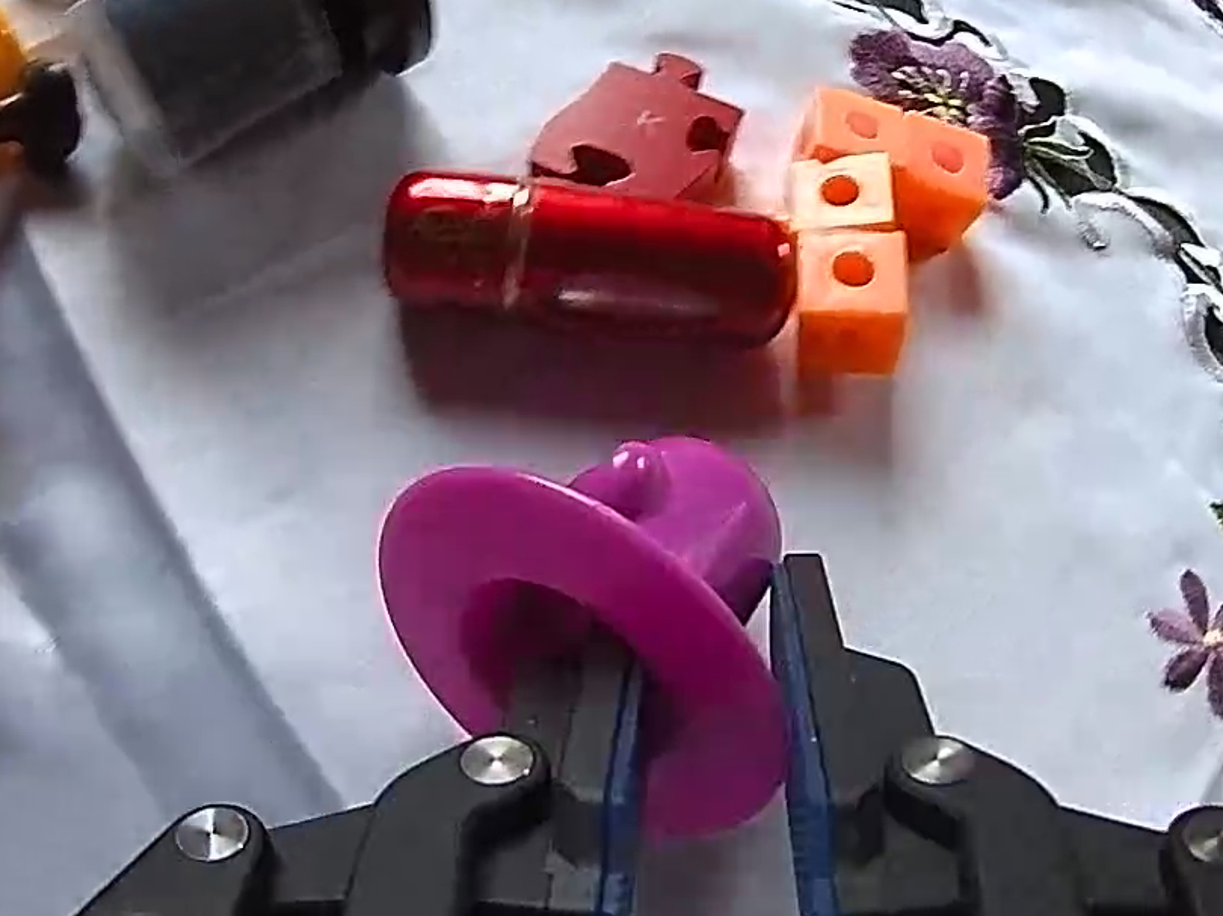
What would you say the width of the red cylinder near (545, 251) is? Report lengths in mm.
Roughly 24 millimeters

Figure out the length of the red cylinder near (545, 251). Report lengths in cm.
Roughly 7.1 centimeters

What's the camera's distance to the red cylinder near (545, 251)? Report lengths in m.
Roughly 0.151 meters

